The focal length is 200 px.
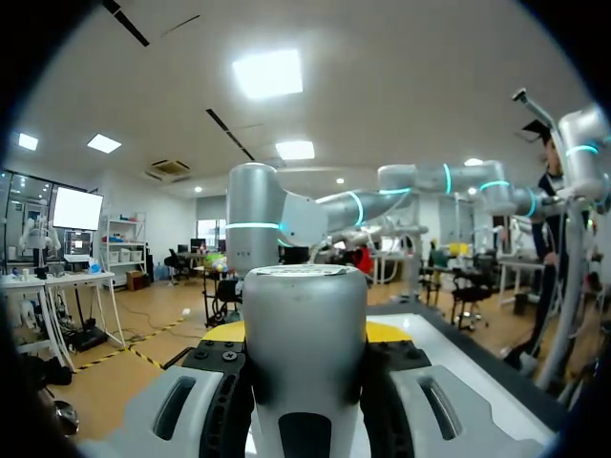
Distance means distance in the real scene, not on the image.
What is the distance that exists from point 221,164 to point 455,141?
14.200 feet

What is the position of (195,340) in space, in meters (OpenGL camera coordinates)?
(-1.218, -1.108, -1.687)

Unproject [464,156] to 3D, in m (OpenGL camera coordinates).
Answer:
(2.939, 1.524, -2.798)

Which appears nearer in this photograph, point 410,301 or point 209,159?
point 410,301

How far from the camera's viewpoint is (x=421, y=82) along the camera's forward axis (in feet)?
4.586

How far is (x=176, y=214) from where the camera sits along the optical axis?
15.776 ft

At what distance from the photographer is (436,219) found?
14.333ft

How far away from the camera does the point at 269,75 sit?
1421 millimetres

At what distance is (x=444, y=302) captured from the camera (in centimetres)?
261.4

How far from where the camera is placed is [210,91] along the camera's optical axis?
1526 millimetres

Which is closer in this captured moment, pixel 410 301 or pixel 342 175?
pixel 410 301

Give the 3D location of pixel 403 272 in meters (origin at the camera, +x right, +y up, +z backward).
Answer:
(2.226, -0.874, -4.425)

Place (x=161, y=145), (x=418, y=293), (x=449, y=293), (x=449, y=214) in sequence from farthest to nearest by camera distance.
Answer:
(x=449, y=214) > (x=449, y=293) > (x=161, y=145) > (x=418, y=293)

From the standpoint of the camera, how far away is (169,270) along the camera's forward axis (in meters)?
4.487

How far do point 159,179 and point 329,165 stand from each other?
400.6cm

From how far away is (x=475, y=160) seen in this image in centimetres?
289.1

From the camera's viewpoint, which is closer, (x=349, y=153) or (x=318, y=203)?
(x=318, y=203)

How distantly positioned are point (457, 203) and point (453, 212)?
1.120 ft

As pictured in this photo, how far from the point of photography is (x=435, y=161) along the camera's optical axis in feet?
10.756

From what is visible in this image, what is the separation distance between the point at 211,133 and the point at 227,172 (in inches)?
65.59

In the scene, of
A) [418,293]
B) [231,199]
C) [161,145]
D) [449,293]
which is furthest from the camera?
[449,293]

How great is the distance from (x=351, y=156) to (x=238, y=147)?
202.0 cm

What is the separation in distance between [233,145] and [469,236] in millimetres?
5404
